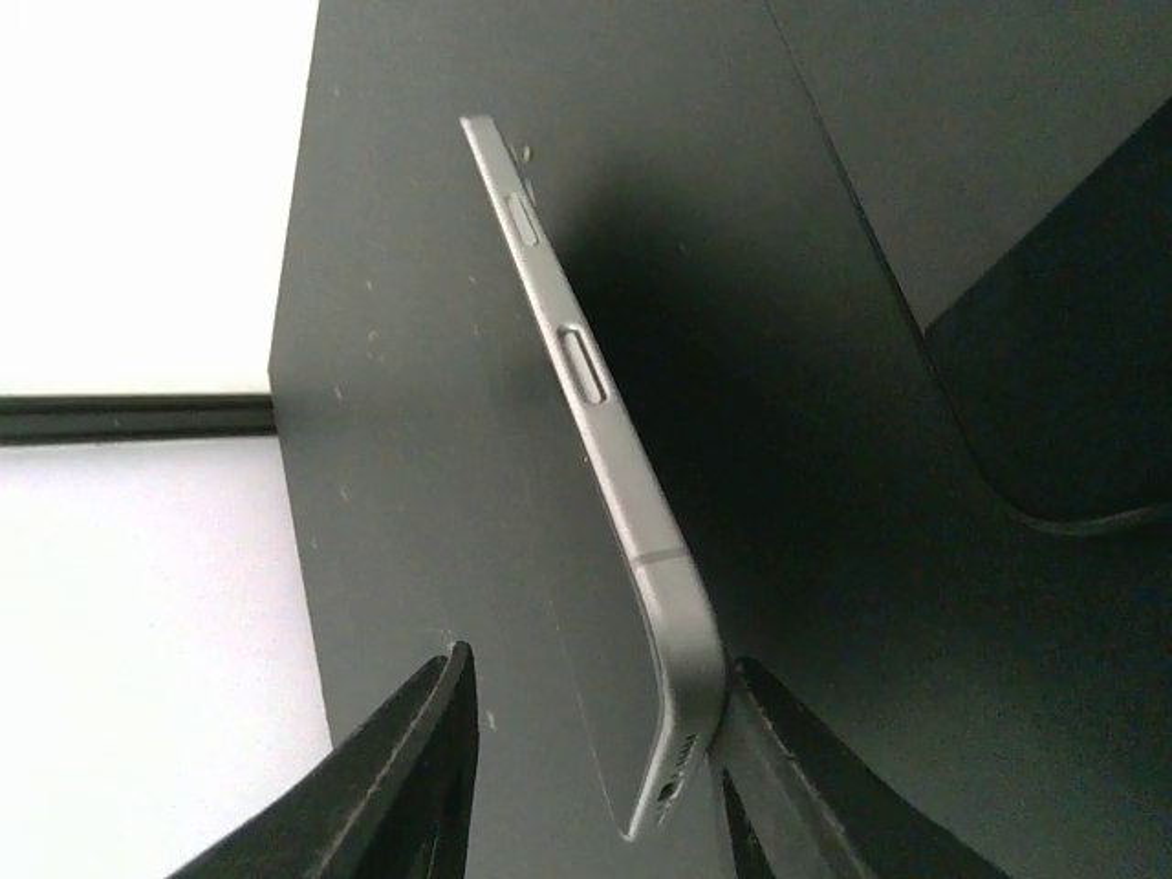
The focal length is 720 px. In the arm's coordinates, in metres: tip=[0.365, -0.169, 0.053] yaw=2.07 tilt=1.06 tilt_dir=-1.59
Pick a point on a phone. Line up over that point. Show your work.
Phone: pixel (678, 651)
Going straight down, the gripper lands at: (815, 645)
Offset right in the image ≈ 0.020 m (measured parallel to the ground, though from here the point appears left of the landing spot)
Offset up in the image ≈ 0.011 m
Image right, in the arm's axes = (cos(yaw), sin(yaw)) = (cos(2.07), sin(2.07)) = (-0.479, 0.878)
Image up, in the arm's axes = (-sin(yaw), cos(yaw)) = (-0.878, -0.479)
Move = offset right · image right + offset up · image up = 0.020 · (-0.479, 0.878) + 0.011 · (-0.878, -0.479) = (-0.019, 0.012) m
New position = tip + move = (0.365, -0.169) + (-0.019, 0.012) = (0.346, -0.157) m
Length of the move = √((-0.019)² + 0.012²) = 0.022 m
Lined up to begin with (within 0.02 m)? 0.022 ≥ 0.02, so no
